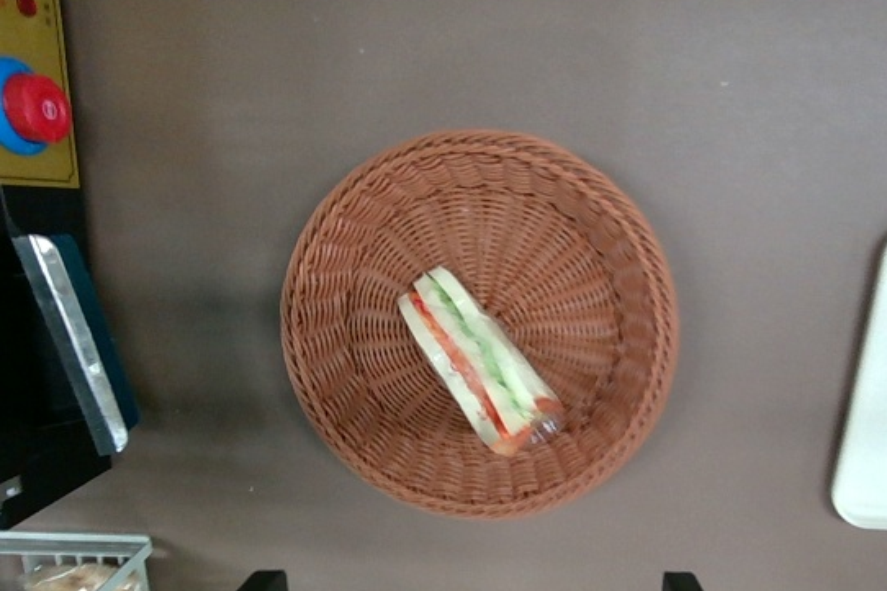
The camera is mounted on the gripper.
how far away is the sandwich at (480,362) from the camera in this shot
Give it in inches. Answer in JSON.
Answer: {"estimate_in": 17.1}
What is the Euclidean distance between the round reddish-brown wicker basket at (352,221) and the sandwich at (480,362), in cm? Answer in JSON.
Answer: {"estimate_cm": 14.4}
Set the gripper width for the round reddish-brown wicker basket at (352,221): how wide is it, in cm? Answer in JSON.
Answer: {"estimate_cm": 29.1}
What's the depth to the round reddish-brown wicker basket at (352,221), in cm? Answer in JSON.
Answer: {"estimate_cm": 46.3}
